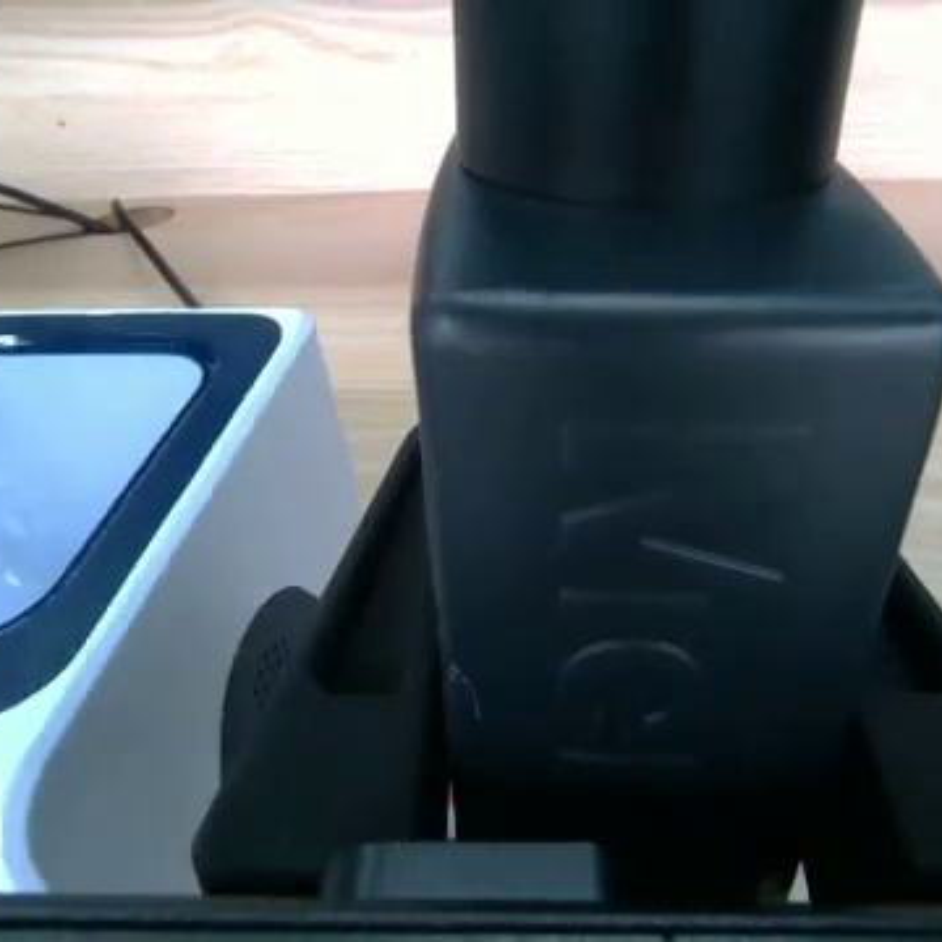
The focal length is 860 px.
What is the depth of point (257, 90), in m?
0.42
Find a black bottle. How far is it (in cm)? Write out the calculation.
Location: (689, 323)
Opposite edges: (422, 418), (935, 418)
Apparent size = 935 - 422 = 513 px
Physical size: about 3.5 cm
Distance = focal length * physical size / apparent size = 860 * 3.5 / 513 = 5.9 cm
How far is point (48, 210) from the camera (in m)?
0.46
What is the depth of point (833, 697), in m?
0.07
